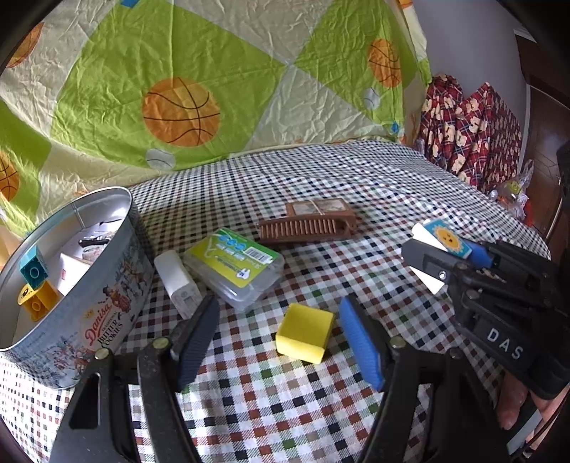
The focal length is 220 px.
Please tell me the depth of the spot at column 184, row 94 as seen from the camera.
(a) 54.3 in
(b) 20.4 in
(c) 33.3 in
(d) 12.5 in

d

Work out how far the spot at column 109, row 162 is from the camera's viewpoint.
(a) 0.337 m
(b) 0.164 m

a

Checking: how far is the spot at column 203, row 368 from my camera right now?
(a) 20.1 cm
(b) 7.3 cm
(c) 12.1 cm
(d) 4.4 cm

c

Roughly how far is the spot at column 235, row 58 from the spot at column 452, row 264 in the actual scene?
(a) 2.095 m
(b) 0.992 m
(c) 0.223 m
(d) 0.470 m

d

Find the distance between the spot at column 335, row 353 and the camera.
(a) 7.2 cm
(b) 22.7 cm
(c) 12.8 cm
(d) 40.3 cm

c

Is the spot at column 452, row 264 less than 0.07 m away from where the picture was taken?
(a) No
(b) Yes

a

